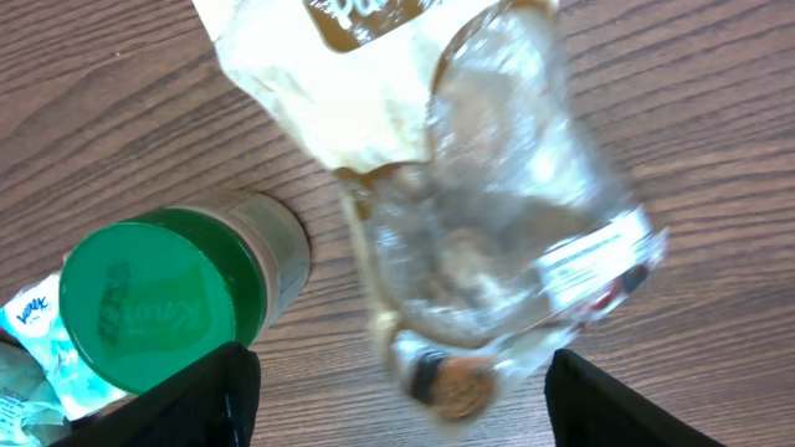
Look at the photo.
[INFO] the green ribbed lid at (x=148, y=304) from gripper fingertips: 0.095 m
